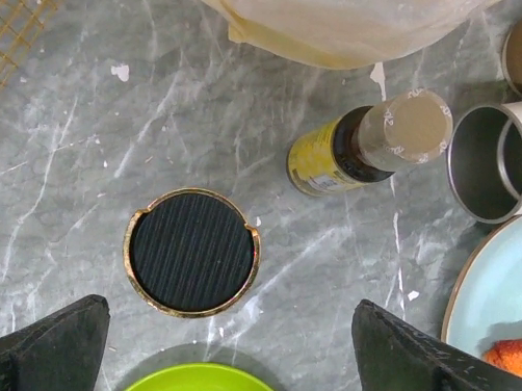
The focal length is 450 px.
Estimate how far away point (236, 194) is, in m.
0.314
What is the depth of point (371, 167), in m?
0.206
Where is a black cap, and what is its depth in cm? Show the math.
Pixel: (191, 253)
Opposite edges: (149, 205), (233, 303)
Apparent span = √((233 - 149)² + (303 - 205)²) = 129 px
Real span ≈ 4.1 cm
Depth = focal length · real span / apparent span = 450 · 4.1 / 129 = 14.3 cm
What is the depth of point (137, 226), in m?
0.141
